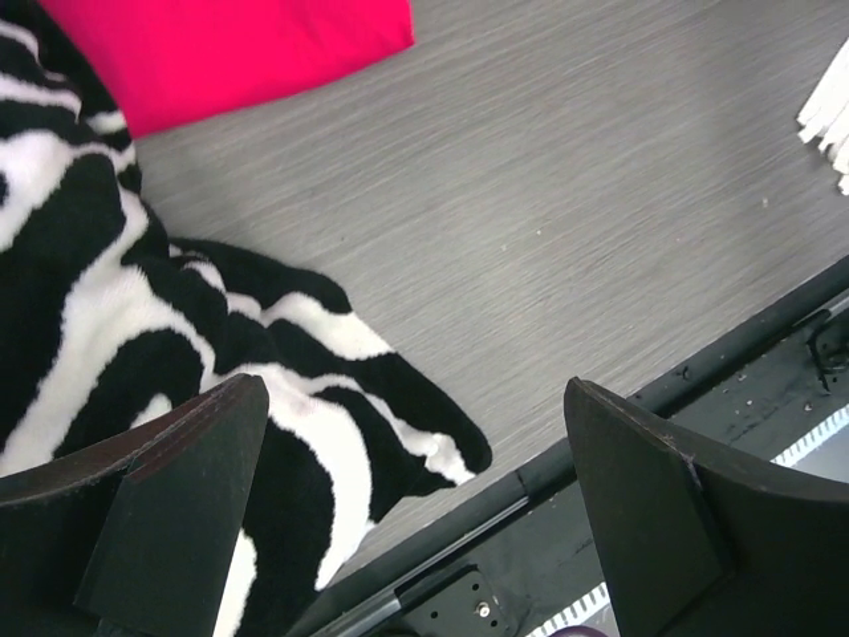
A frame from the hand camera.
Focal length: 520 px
- the red cloth at (178,63) L-R distance from jaws (inches): left: 5.9
- the red cloth at (178,63) offset from the gripper tips along pointing direction (inches): 9.9
